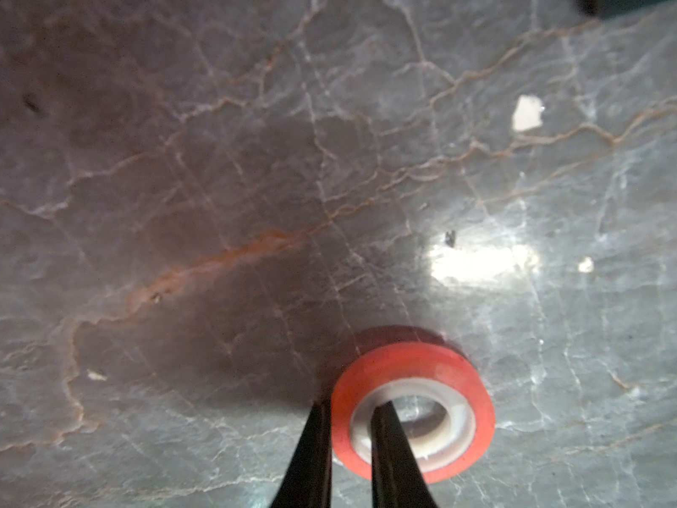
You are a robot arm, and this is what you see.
How far is the spot at pixel (444, 212) from me, looking through this camera (millimeters)? 72
I want to know how far the spot at pixel (225, 294) is from the camera. I need it in millimeters. 84
Estimate depth: the spot at pixel (292, 284). I need it in millimeters. 82
Guess how far the spot at pixel (12, 258) is from the lens. I need it in millimeters. 82
distance the spot at pixel (292, 284) and the spot at pixel (52, 81)
I need it in millimeters. 68
